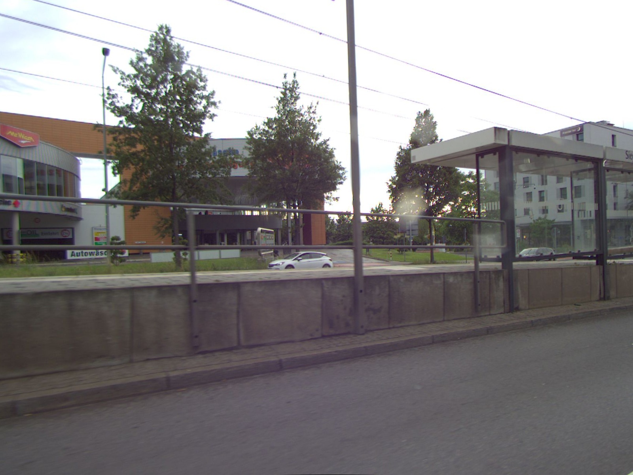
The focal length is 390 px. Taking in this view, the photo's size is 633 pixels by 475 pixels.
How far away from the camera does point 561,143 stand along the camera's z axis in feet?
27.1

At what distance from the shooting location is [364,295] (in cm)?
582

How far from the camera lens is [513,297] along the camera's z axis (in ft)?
24.7

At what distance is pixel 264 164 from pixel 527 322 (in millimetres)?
23625

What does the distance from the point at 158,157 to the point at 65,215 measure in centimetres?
3822

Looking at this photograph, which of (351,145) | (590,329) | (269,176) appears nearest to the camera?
(351,145)

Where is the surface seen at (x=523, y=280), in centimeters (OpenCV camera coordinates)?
(422, 85, 778)

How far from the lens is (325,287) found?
5.53 m

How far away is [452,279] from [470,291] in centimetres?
50

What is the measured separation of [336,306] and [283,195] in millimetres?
26172

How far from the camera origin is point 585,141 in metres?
8.81

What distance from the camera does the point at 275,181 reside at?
26.3m

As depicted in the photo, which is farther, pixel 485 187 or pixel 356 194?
pixel 485 187

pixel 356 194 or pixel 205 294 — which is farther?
pixel 356 194

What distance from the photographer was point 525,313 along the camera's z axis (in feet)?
22.9

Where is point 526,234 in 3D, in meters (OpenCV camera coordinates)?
(40.62, -0.47, 73.57)

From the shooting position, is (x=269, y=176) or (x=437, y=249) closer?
(x=269, y=176)

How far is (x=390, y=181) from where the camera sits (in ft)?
116

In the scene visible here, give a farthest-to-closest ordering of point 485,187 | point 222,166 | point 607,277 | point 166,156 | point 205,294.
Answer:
point 485,187 → point 222,166 → point 166,156 → point 607,277 → point 205,294

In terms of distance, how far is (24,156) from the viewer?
38.2 meters

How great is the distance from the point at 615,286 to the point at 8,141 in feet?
150

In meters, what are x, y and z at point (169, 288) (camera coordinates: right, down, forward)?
(-1.68, 0.57, 4.53)

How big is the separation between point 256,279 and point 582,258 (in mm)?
10221
